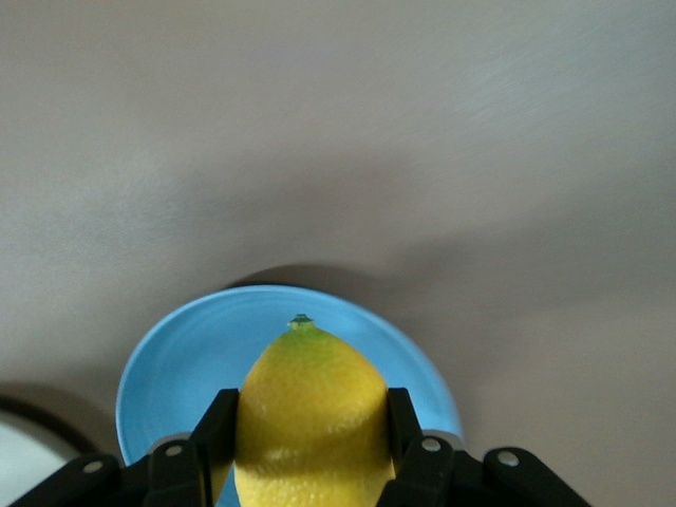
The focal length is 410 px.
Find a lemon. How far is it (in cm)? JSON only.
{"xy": [311, 437], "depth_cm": 12.5}
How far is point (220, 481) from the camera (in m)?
0.129
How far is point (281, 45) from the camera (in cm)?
21.0
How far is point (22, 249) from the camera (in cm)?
26.0
